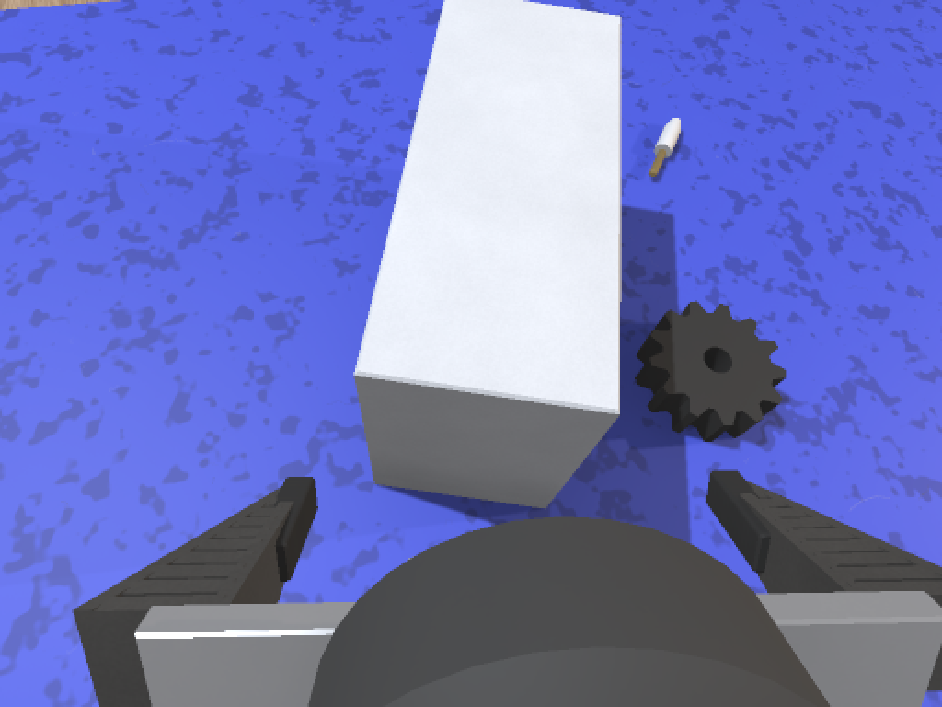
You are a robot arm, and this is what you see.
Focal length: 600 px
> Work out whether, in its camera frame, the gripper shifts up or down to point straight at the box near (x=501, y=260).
up
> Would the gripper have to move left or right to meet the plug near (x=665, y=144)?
right
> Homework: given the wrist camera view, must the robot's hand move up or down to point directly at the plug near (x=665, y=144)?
up
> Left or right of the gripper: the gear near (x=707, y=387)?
right
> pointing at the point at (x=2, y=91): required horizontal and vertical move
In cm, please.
left 23.1; up 9.6
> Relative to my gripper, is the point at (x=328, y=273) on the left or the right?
left
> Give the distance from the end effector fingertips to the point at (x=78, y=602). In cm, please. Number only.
15.3
